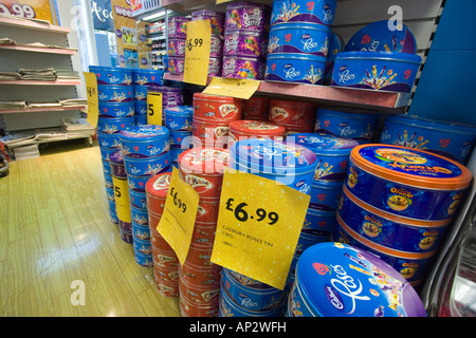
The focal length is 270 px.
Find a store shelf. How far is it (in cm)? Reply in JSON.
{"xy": [325, 94], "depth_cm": 88.3}
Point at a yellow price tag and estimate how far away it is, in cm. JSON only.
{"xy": [258, 227], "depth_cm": 66.9}
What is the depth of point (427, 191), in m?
0.636
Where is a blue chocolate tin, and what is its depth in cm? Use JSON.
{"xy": [349, 285], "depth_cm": 56.8}
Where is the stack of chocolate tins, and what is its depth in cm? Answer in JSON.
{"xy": [204, 232], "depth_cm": 89.6}
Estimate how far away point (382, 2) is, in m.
1.054
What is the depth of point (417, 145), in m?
0.838
